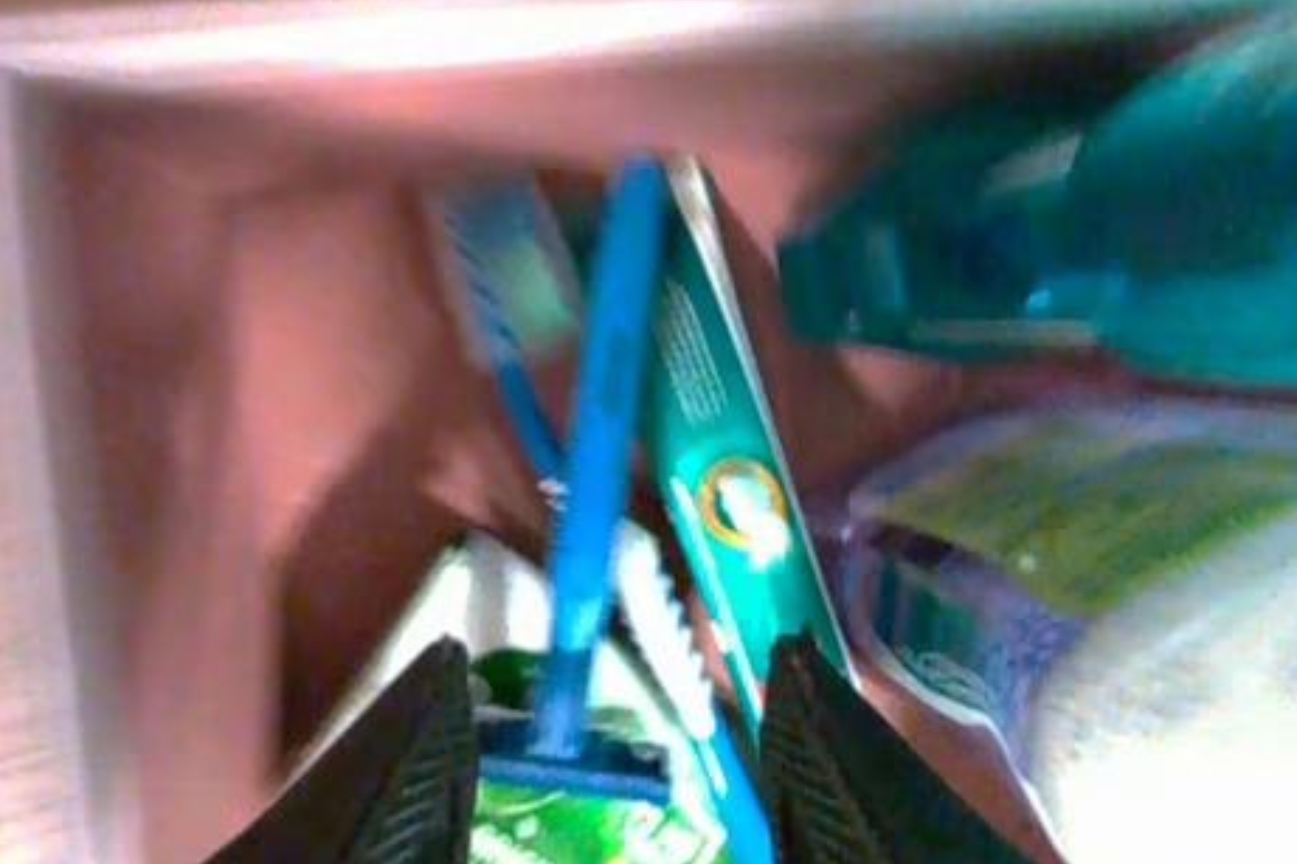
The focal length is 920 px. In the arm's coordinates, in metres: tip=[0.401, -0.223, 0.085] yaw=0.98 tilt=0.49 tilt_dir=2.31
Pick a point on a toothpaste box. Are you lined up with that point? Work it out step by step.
Toothpaste box: at (727, 488)
Where the gripper would land: (575, 568)
Gap right in the picture: about 0.028 m
Gap up in the picture: about 0.012 m
Picture right, in the arm's axes = (cos(yaw), sin(yaw)) = (cos(0.98), sin(0.98)) = (0.557, 0.830)
Picture up, in the arm's axes = (-sin(yaw), cos(yaw)) = (-0.830, 0.557)
Move = gap right * picture right + gap up * picture up = 0.028 * (0.557, 0.830) + 0.012 * (-0.830, 0.557) = (0.006, 0.030) m
New position = tip + move = (0.401, -0.223) + (0.006, 0.030) = (0.407, -0.193) m
Length of the move = sqrt(0.006^2 + 0.030^2) = 0.031 m
Lined up (within 0.02 m)? 0.031 >= 0.02, so no
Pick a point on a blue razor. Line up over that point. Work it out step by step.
Blue razor: at (600, 417)
Where the gripper would land: (575, 568)
Gap right in the picture: about 0.005 m
Gap up in the picture: about 0.025 m
Picture right, in the arm's axes = (cos(yaw), sin(yaw)) = (cos(0.98), sin(0.98)) = (0.557, 0.830)
Picture up, in the arm's axes = (-sin(yaw), cos(yaw)) = (-0.830, 0.557)
Move = gap right * picture right + gap up * picture up = 0.005 * (0.557, 0.830) + 0.025 * (-0.830, 0.557) = (-0.018, 0.018) m
New position = tip + move = (0.401, -0.223) + (-0.018, 0.018) = (0.383, -0.205) m
Length of the move = sqrt((-0.018)^2 + 0.018^2) = 0.025 m
Already lined up (within 0.02 m)? 0.025 >= 0.02, so no
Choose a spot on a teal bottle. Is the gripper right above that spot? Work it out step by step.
Teal bottle: at (1188, 189)
Where the gripper would land: (575, 568)
Gap right in the picture: about 0.053 m
Gap up in the picture: about 0.051 m
Picture right, in the arm's axes = (cos(yaw), sin(yaw)) = (cos(0.98), sin(0.98)) = (0.557, 0.830)
Picture up, in the arm's axes = (-sin(yaw), cos(yaw)) = (-0.830, 0.557)
Move = gap right * picture right + gap up * picture up = 0.053 * (0.557, 0.830) + 0.051 * (-0.830, 0.557) = (-0.013, 0.072) m
New position = tip + move = (0.401, -0.223) + (-0.013, 0.072) = (0.388, -0.151) m
Length of the move = sqrt((-0.013)^2 + 0.072^2) = 0.073 m
Lined up (within 0.02 m)? 0.073 >= 0.02, so no
